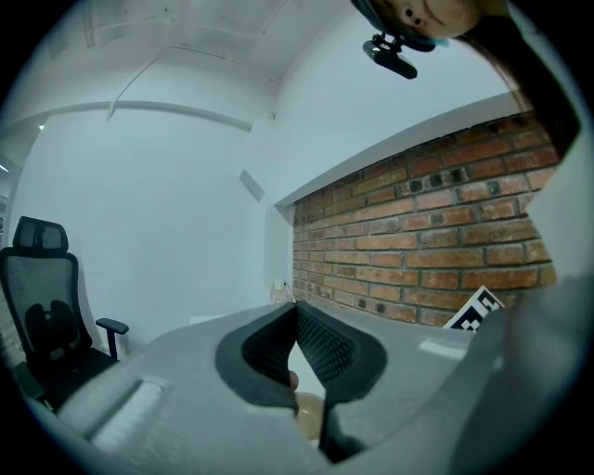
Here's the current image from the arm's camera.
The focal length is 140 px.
**Question:** What is the distance between the camera and the spot at (288, 175)? (in millimetres) Roughly is fine. Answer in a sentence.
**Answer:** From the viewpoint of this photo, the spot at (288, 175) is 759 millimeters away.

**Question:** What's the camera depth reading for the spot at (259, 285)? (in millimetres) Roughly is fine. Answer in a sentence.
**Answer:** The range from the camera to the spot at (259, 285) is 858 millimeters.

**Question:** For this photo, is the spot at (297, 339) or the spot at (319, 147) closer to the camera? Answer in a sentence.
**Answer:** When the spot at (297, 339) and the spot at (319, 147) are compared by distance to the camera, the closer is the spot at (297, 339).

**Question:** between the spot at (264, 145) and the spot at (306, 119) which is further from camera
Answer in a sentence.
**Answer:** Of the spot at (264, 145) and the spot at (306, 119), the one farther from the camera is the spot at (264, 145).

**Question:** Check whether the distance from the camera to the spot at (303, 283) exceeds 1700 millimeters.
**Answer:** no

**Question:** If you measured straight from the spot at (259, 285) to the spot at (297, 339) with a ruler, what would you get? (in millimetres) Roughly is fine. Answer in a sentence.
**Answer:** In the real scene, the spot at (259, 285) and the spot at (297, 339) are separated by 835 millimeters, point to point.

**Question:** How far from the spot at (319, 147) is the spot at (264, 145)? (in millimetres) Roughly is fine. Answer in a sentence.
**Answer:** Measured point to point, the spot at (264, 145) and the spot at (319, 147) are 574 millimeters apart.

